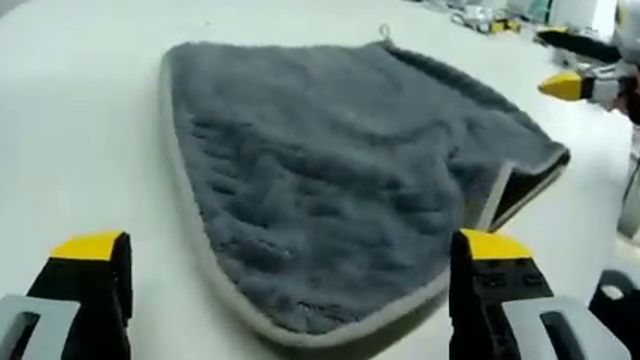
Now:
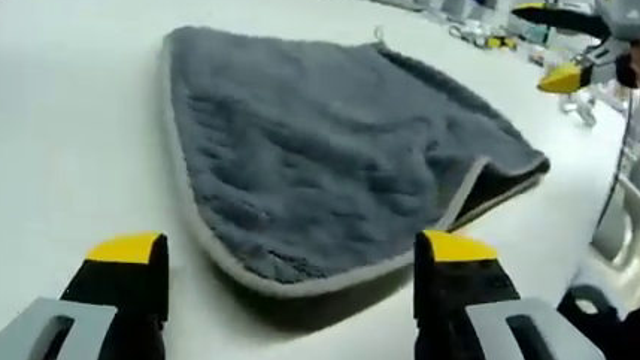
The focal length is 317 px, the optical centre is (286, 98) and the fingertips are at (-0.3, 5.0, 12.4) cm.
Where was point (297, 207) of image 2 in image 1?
[320, 239]
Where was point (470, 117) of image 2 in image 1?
[487, 114]
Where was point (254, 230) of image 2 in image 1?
[278, 274]
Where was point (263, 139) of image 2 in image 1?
[276, 166]
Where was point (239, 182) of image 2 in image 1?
[256, 219]
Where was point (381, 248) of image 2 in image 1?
[413, 277]
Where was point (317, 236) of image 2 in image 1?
[344, 270]
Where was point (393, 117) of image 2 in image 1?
[409, 124]
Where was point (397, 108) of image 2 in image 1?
[412, 113]
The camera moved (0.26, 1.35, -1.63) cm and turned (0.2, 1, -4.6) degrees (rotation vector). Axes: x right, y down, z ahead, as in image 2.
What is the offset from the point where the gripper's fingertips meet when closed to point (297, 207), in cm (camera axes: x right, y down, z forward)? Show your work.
Same point in image 1: (320, 239)
Lens distortion: too large to triangulate
Depth by eye ≈ 15.8 cm
Right of the camera ≈ 0.6 cm
Down from the camera ≈ 5.7 cm
From the fingertips = (right, down, depth) - fingertips = (0.6, 5.7, 15.8) - (-0.3, 5.0, 12.4) = (0.9, 0.7, 3.4) cm
If I closed now, would that point be between the fingertips? no
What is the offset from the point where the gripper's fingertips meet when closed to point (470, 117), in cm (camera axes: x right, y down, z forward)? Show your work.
Same point in image 1: (487, 114)
Lens distortion: too large to triangulate
Depth by eye ≈ 29.6 cm
Right of the camera ≈ 19.5 cm
Down from the camera ≈ 2.0 cm
From the fingertips = (right, down, depth) - fingertips = (19.5, 2.0, 29.6) - (-0.3, 5.0, 12.4) = (19.8, -3.0, 17.2) cm
If I closed now, would that point be between the fingertips? no
